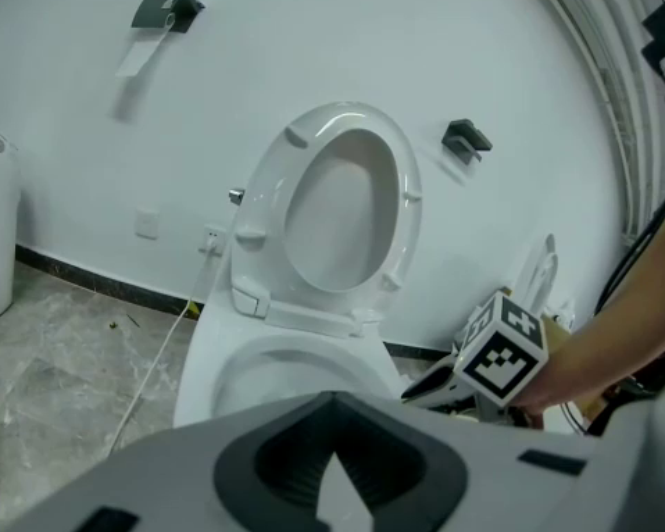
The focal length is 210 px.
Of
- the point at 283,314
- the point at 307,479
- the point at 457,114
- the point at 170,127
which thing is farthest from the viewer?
the point at 457,114

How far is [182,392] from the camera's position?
0.591 ft

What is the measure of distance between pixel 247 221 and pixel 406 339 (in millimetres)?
1049

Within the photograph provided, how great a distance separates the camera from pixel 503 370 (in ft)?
0.457

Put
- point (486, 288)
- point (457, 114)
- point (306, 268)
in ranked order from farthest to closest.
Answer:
point (486, 288)
point (457, 114)
point (306, 268)

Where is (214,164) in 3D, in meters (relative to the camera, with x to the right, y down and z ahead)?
(-0.374, -0.331, 0.598)

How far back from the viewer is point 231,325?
32.0cm

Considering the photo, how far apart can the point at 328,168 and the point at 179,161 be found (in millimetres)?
528

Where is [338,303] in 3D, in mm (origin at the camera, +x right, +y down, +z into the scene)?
(11, 73, 404)

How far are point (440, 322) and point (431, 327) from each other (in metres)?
0.068

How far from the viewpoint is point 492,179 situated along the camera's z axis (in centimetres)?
82.8

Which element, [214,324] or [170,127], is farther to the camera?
[170,127]

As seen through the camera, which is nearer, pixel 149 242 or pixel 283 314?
pixel 283 314

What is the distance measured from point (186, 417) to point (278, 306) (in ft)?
0.744

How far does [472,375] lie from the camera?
0.155 metres

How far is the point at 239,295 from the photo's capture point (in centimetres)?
33.9

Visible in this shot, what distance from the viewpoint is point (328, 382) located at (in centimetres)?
42.4

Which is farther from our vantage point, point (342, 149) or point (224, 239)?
point (224, 239)

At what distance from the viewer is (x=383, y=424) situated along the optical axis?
6.6 cm

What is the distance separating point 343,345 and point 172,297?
2.397 ft

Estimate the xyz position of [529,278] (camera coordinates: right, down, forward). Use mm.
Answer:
(810, 30, 671)

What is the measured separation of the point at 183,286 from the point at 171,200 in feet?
1.068

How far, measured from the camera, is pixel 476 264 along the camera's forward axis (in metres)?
1.000
